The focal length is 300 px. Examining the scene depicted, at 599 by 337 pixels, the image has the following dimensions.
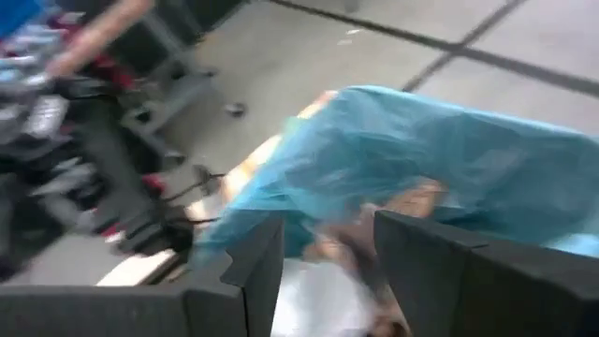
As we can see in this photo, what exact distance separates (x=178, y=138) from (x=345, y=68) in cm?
157.2

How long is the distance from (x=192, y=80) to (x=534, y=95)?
2.170 meters

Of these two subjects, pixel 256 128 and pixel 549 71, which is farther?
pixel 256 128

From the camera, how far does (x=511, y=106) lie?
128.9 cm

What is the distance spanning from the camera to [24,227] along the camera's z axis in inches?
8.17

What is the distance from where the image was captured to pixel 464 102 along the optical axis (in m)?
1.424

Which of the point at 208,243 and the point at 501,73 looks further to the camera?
the point at 501,73

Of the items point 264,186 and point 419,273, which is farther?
point 264,186

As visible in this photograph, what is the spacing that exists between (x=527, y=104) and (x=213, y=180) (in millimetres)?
1319

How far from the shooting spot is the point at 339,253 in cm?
22.2

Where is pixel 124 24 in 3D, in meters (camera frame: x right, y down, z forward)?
(-1.097, -0.914, 1.871)

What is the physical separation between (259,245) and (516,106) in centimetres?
154.2

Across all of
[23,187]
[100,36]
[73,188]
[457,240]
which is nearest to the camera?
[457,240]

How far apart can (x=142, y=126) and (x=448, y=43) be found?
2.083 metres

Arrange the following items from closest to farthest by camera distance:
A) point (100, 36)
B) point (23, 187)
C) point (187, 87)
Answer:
1. point (23, 187)
2. point (100, 36)
3. point (187, 87)

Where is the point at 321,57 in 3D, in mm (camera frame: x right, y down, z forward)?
(158, -874, 2323)

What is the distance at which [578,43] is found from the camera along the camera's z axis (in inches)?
51.53

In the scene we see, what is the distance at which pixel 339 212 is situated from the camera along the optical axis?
0.237m

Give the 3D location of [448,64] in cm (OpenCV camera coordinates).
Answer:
(79.9, -58.0, 162.8)

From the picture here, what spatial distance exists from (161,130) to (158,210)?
276.2 centimetres

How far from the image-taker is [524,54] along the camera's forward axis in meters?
1.416

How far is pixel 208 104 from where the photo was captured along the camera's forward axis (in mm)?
2806

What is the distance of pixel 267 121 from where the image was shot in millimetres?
2163
